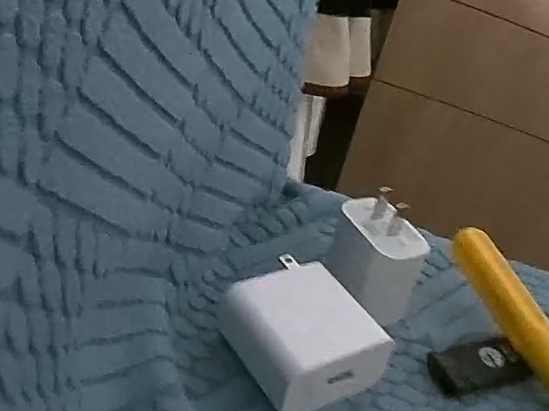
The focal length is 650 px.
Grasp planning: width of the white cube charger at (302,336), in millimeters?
52 mm.
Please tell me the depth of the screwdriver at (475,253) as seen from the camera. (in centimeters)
30.2 cm.
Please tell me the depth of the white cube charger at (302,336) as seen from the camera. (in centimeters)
24.1 cm.
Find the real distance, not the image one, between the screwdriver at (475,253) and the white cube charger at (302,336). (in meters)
0.104 m.
